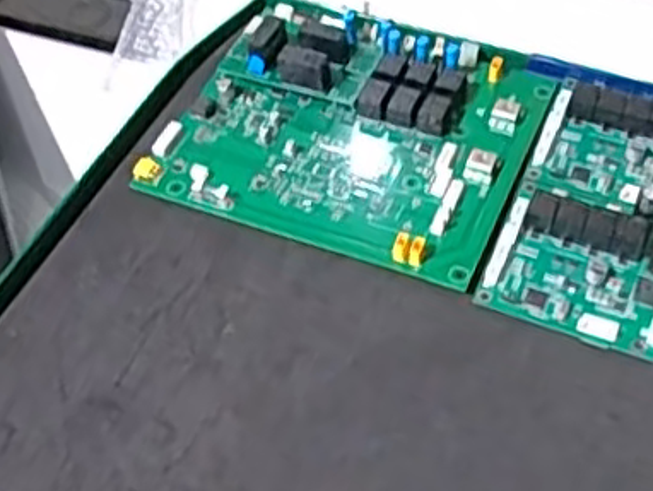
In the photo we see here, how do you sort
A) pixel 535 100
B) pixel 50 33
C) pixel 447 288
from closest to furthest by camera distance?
pixel 447 288
pixel 535 100
pixel 50 33

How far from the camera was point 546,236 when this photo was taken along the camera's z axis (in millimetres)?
508

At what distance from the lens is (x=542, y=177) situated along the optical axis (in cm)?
53.5

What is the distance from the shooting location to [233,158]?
21.93 inches

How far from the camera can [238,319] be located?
1.628 feet

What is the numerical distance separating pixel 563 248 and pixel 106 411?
24.6cm

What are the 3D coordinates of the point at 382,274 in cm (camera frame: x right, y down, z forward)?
(2.9, 1.5, 50.5)

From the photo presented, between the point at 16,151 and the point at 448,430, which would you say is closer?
the point at 448,430

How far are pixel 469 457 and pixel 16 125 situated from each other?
1.036 meters

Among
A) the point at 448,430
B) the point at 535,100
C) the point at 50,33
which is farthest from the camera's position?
the point at 50,33

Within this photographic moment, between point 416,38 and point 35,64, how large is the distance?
83.8 centimetres

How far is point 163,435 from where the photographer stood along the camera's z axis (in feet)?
1.505

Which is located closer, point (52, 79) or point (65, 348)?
point (65, 348)

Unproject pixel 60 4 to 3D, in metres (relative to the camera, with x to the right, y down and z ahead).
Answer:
(-0.338, -0.307, 1.232)

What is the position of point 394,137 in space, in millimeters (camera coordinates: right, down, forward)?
(39, -63, 556)

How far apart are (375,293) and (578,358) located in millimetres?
108

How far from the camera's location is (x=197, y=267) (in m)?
0.516

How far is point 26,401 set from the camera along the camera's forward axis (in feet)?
1.545

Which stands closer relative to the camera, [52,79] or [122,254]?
[122,254]

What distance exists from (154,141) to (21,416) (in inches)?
7.06

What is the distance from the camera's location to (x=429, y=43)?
0.588m

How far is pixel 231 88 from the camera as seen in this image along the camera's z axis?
0.589 m
